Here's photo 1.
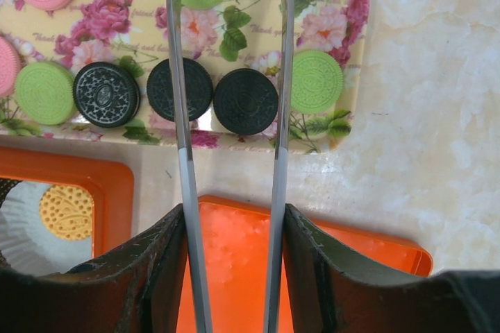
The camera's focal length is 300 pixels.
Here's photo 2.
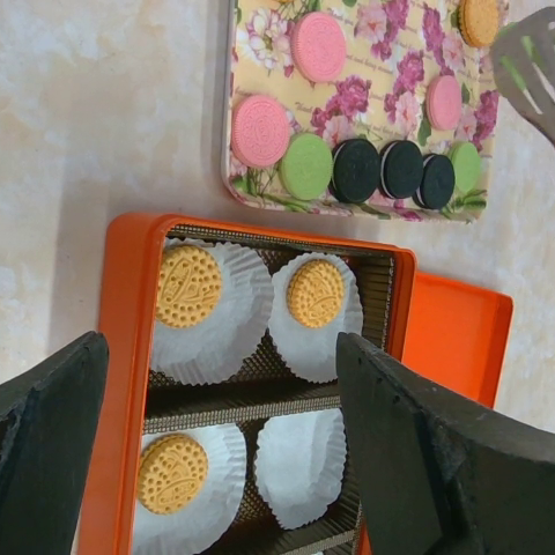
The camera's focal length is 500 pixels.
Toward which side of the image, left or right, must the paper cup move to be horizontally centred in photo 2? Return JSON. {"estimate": "right"}
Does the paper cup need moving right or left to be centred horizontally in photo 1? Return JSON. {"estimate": "right"}
